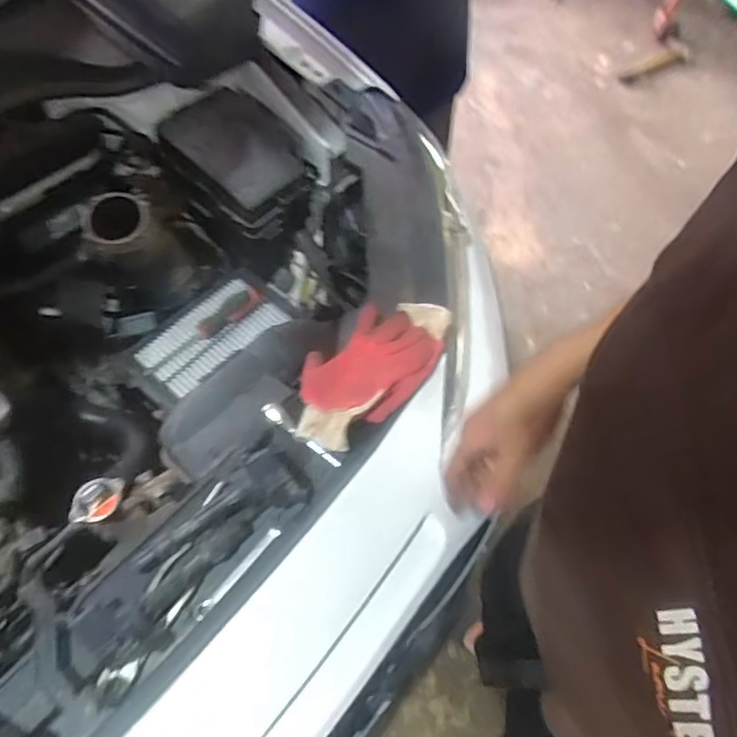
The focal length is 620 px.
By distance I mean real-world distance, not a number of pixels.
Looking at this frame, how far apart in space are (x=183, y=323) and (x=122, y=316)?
0.279 ft

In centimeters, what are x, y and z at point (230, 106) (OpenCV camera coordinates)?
(-21.6, -40.9, 96.7)

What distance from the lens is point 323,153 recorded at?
0.987m

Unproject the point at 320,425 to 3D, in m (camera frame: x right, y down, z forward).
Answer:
(-0.052, 0.061, 0.663)

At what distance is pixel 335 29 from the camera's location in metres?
1.031

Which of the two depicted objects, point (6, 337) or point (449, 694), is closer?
point (6, 337)

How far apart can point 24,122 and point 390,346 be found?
0.649m

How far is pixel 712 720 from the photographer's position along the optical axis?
233mm

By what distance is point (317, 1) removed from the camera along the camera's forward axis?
39.13 inches

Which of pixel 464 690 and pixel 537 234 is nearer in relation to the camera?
pixel 464 690

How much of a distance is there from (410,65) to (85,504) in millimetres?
945

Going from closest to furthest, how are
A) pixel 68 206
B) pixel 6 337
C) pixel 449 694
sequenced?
pixel 6 337, pixel 68 206, pixel 449 694

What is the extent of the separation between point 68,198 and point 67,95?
0.145 metres

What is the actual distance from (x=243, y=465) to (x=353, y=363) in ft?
0.548

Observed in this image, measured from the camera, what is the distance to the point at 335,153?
0.986 m

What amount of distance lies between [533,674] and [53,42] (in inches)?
39.35

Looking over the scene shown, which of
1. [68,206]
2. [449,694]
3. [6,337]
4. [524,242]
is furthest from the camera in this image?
[524,242]

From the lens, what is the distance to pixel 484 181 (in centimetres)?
206.4

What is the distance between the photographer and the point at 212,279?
3.234ft

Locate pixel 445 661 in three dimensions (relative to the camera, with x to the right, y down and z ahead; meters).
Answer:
(0.171, 0.653, 1.384)

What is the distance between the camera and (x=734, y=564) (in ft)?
0.737

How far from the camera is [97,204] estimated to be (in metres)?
0.819

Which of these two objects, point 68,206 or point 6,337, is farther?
point 68,206
